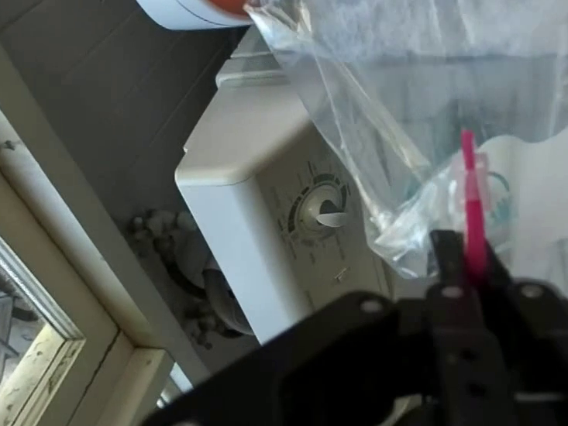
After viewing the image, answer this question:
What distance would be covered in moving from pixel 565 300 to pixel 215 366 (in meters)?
0.891

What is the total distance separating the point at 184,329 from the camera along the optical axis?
2.887 feet

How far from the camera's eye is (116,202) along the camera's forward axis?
2.597 feet

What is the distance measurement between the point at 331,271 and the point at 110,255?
0.874ft

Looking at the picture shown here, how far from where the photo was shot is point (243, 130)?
59.5 cm

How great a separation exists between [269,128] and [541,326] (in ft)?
1.639

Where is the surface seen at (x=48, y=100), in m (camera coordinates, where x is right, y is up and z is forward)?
(-0.268, 0.130, 0.689)

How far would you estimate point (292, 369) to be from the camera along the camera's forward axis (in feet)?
0.327

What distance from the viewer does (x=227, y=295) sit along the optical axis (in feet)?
2.716

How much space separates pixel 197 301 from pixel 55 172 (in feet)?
1.141

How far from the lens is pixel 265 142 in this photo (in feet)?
1.886

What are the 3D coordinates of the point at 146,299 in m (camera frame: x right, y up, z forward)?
(-0.178, -0.113, 0.771)

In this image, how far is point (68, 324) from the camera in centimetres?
72.1

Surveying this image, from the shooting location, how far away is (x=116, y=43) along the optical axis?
79.1 centimetres

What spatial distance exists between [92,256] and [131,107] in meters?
0.233

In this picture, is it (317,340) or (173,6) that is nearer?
(317,340)

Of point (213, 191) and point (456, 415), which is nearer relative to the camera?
point (456, 415)

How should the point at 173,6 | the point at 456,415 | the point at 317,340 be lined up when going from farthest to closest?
the point at 173,6
the point at 317,340
the point at 456,415

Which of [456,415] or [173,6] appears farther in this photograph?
[173,6]

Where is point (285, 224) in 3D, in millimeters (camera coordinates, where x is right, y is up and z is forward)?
(3, -12, 620)

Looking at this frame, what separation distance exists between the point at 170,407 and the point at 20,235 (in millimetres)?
615

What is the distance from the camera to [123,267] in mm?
730

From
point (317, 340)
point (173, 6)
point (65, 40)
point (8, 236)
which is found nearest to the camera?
point (317, 340)
